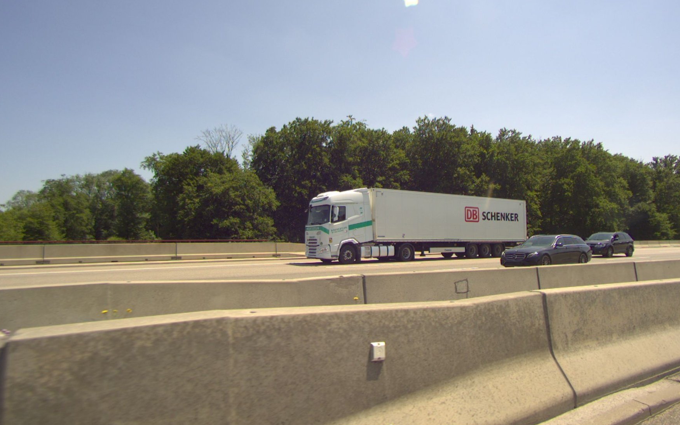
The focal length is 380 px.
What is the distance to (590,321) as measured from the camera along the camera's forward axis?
360 centimetres

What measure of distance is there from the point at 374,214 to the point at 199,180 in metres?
34.1

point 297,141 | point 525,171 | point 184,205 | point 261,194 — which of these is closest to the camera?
point 184,205

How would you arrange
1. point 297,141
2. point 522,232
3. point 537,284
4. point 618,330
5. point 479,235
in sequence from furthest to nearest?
point 297,141 → point 522,232 → point 479,235 → point 537,284 → point 618,330

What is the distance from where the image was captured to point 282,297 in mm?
4036

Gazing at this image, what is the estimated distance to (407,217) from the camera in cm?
2230

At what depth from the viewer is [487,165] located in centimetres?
7069

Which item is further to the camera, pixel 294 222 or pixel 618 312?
pixel 294 222

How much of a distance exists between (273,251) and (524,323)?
73.1 ft

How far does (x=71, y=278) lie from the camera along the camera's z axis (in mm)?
13022

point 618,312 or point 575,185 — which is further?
point 575,185

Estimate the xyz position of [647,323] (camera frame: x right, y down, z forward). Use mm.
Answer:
(3326, 1149, 4170)

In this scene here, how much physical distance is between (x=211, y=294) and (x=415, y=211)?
19874 millimetres

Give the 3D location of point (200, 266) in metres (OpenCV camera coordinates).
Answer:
(-6.92, 2.55, 18.79)

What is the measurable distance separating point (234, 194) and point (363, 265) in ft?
101

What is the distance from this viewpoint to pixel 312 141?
6262 centimetres

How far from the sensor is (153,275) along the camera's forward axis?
559 inches

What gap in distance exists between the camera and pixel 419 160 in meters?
77.0

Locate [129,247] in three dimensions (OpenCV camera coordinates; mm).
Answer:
(-11288, 1797, 20368)

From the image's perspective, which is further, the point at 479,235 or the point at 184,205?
the point at 184,205

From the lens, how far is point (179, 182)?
53.2 m

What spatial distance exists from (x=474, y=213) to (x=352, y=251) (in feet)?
32.2

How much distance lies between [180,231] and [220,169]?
10204 mm
